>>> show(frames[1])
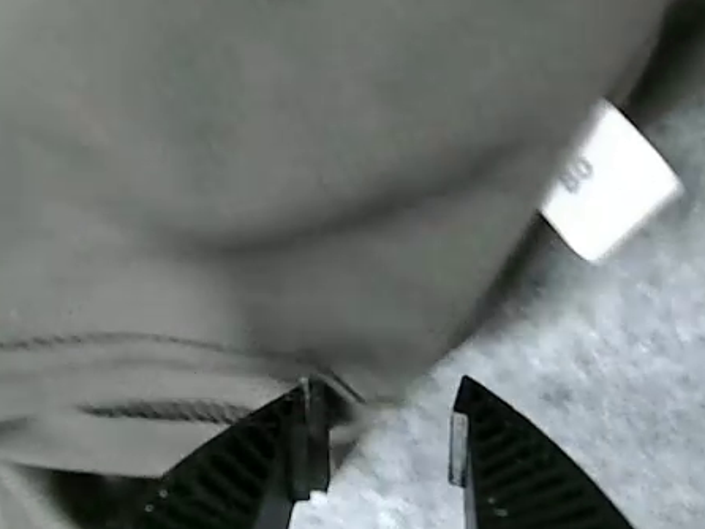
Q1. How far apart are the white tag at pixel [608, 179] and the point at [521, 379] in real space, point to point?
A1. 4.1 centimetres.

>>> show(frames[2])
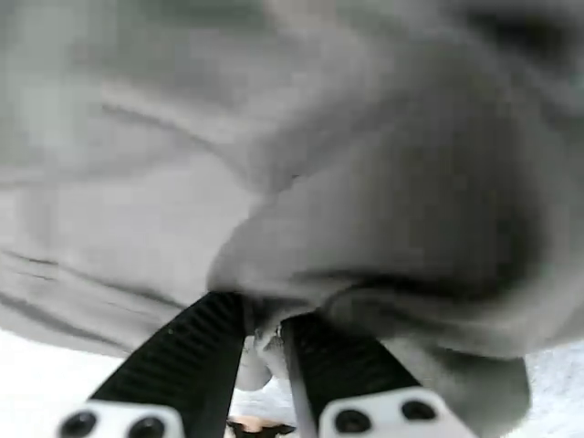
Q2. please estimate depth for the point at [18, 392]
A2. 20.9 centimetres.

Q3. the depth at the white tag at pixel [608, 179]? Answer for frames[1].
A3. 12.3 centimetres.

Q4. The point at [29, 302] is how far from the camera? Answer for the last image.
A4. 16.1 centimetres.

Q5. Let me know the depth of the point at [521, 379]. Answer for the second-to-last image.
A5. 13.8 centimetres.

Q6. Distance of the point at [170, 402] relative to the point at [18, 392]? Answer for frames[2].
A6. 18.0 centimetres.

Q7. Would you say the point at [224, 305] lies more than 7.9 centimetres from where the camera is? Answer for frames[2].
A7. Yes.

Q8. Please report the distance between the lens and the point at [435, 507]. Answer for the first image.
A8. 15.0 centimetres.

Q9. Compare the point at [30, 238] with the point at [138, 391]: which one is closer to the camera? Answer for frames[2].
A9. The point at [138, 391].

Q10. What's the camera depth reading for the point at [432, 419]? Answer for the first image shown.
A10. 14.2 centimetres.

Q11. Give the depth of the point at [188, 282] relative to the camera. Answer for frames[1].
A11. 13.7 centimetres.

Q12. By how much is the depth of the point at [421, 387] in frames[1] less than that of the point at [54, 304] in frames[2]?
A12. 2.2 centimetres.

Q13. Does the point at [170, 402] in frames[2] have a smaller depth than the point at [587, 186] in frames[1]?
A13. Yes.

